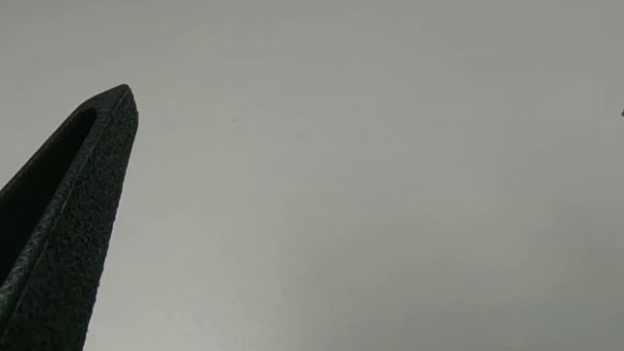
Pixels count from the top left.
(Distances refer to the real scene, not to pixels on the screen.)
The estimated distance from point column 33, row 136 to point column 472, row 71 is 9.2in.
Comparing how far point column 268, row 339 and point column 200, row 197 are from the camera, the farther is point column 200, row 197.
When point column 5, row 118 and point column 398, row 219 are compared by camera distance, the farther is point column 5, row 118.
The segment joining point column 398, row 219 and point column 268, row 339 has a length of 2.9in.
